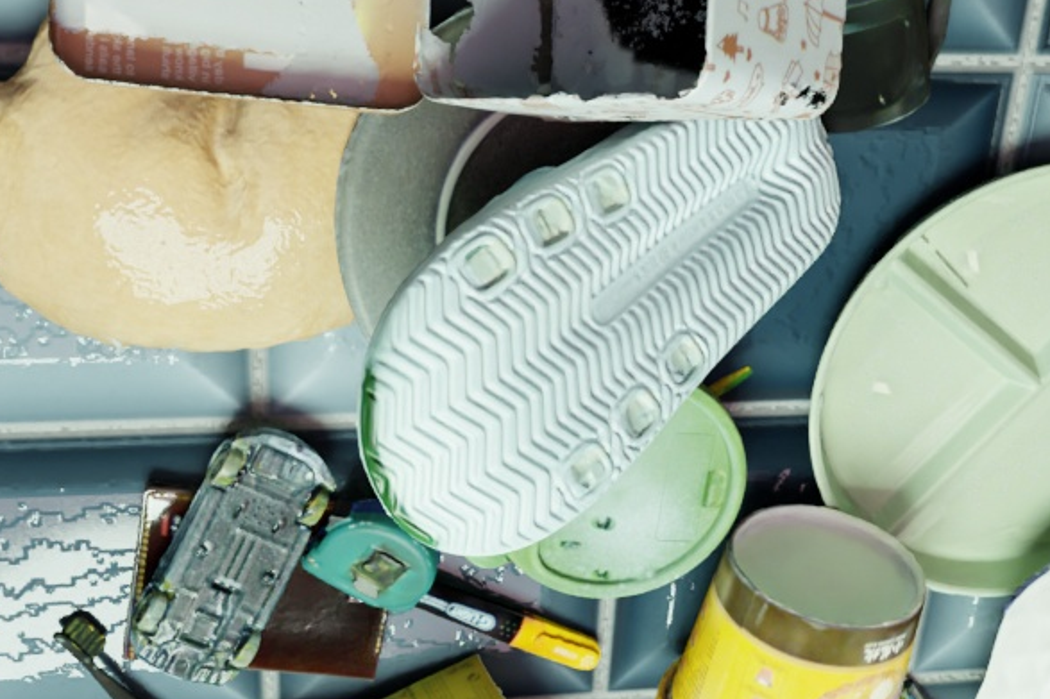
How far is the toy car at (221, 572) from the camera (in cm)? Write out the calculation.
Edges: (292, 436), (172, 676)
Actual size ≈ 11.9 cm
Apparent size = √((292 - 172)² + (676 - 436)²) = 268 px
Focal length ≈ 1640 px
Depth = focal length · actual size / apparent size = 1640 · 11.9 / 268 = 72.8 cm
